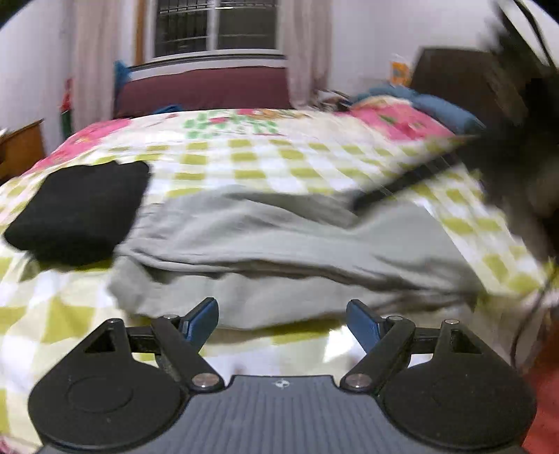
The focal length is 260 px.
(1) distance from the spot at pixel (253, 416) to the spot at pixel (292, 59)? (Unit: inches)
Solution: 95.2 inches
(2) Can you measure the spot at pixel (179, 230) to the spot at pixel (249, 389)? (Unit: inches)
Solution: 6.9 inches
(3) What's the distance to the spot at pixel (253, 416) from the camera position? (Unit: inches)
Solution: 1.9 inches
(4) the depth at the spot at pixel (249, 389)? (Unit: inches)
Solution: 2.3 inches
(5) does the spot at pixel (188, 64) exceed 50 inches in distance from the camera
Solution: yes
(6) The spot at pixel (179, 230) is how far from the camera? (Unit: inches)
Solution: 8.2 inches
(7) Which one is farther, camera-wise: the spot at pixel (158, 291) or the spot at pixel (236, 128)?
Solution: the spot at pixel (236, 128)
(8) i need the depth for the spot at pixel (292, 59)
(Unit: inches)
Solution: 72.7 inches
